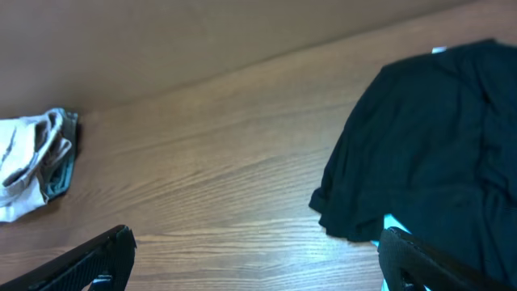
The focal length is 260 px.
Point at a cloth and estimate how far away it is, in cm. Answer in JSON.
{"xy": [35, 148], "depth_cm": 61.8}
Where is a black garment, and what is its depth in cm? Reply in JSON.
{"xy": [422, 164], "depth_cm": 39.0}
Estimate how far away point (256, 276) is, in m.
0.429
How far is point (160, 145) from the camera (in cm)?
62.3
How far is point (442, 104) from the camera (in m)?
0.424
